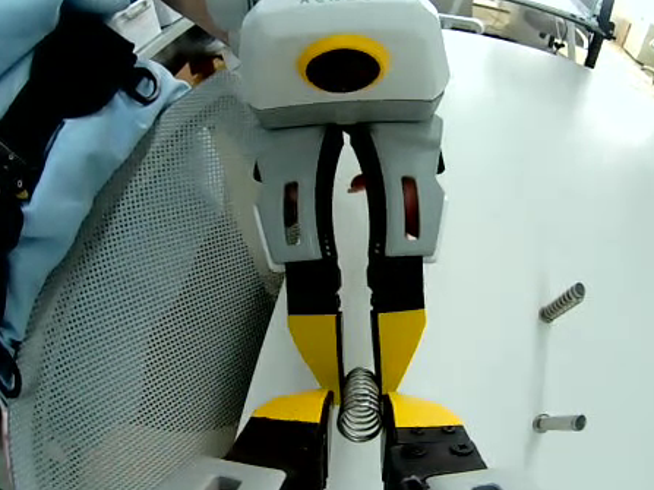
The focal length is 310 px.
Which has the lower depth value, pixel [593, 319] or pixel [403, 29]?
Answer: pixel [403, 29]
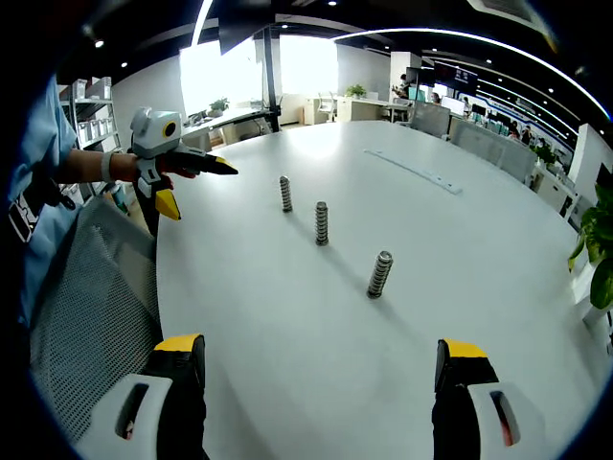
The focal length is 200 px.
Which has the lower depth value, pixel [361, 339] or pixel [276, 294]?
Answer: pixel [361, 339]
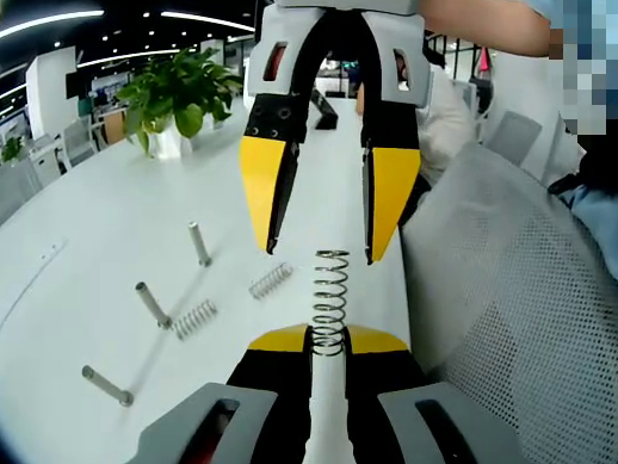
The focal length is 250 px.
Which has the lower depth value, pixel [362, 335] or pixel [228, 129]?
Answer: pixel [362, 335]
